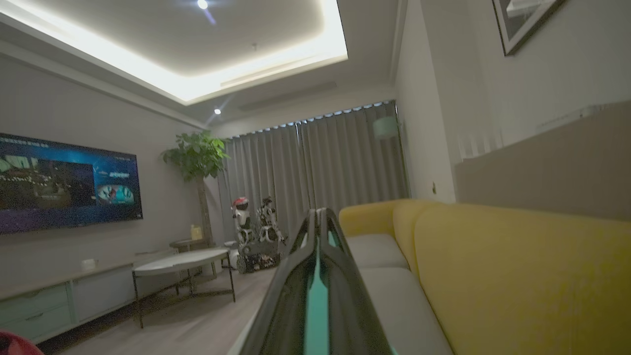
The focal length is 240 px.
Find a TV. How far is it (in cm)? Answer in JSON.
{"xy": [69, 184], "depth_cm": 197.8}
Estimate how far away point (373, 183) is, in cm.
359.0
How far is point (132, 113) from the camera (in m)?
2.76
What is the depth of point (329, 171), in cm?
374.9
